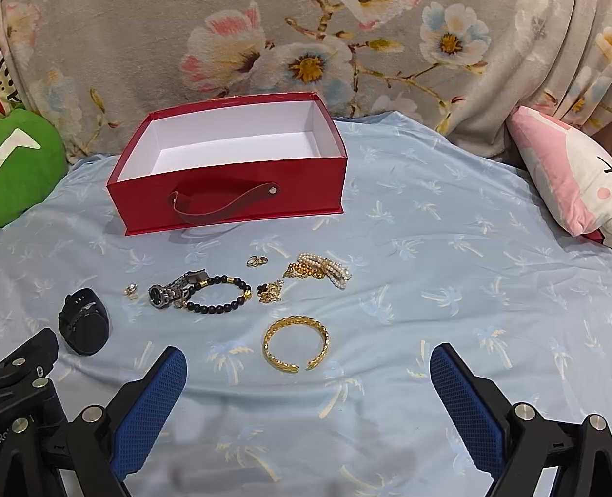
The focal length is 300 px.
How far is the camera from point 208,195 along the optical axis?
0.38 m

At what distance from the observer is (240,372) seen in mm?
242

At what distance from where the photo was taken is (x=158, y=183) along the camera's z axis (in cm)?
34.8

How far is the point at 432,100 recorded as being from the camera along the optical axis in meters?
0.58

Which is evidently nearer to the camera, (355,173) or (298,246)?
(298,246)

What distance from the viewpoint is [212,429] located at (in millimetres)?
199

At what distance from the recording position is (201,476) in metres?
0.17

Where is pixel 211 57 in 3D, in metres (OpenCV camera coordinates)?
(-0.188, -0.382, 0.494)

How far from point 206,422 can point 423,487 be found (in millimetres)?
177

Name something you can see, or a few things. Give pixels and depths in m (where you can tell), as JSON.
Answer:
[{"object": "pink plush pillow", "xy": [585, 182]}, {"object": "silver watch", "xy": [170, 291], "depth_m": 0.299}, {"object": "gold bangle", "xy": [297, 345]}, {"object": "black bead bracelet", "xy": [219, 296]}, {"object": "gold ring", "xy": [257, 260]}, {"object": "floral blanket", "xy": [307, 26], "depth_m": 0.463}]

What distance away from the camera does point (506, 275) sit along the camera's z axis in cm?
34.1

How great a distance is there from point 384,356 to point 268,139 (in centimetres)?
46.2

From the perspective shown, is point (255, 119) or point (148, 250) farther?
point (255, 119)

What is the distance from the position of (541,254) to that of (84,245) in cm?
71.9

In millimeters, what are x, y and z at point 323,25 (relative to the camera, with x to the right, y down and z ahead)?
(32, -427, 462)

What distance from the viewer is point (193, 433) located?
19.4 centimetres

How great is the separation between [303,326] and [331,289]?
0.187 feet

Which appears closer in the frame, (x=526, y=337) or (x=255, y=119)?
(x=526, y=337)
